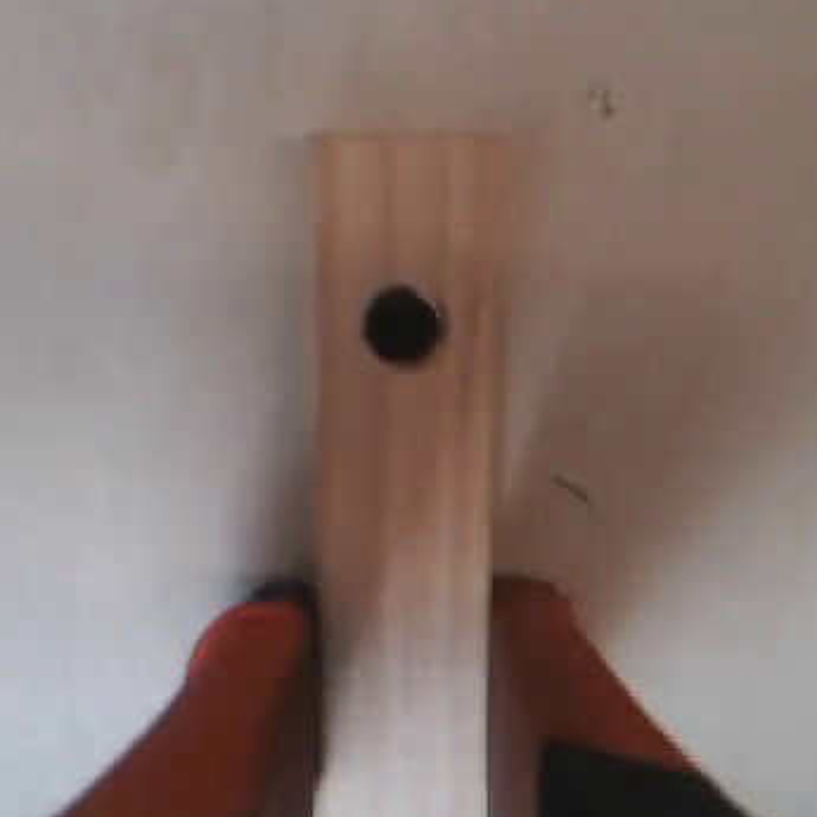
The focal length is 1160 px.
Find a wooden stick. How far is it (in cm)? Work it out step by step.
Pixel: (410, 200)
Opposite edges: (319, 557), (489, 557)
Size in the image = 489 - 319 = 170 px
Real size ~ 1.5 cm
Depth = focal length * real size / size in the image = 1160 * 1.5 / 170 = 10.2 cm
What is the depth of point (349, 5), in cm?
10.8
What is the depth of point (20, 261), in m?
0.11
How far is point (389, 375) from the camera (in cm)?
10.1
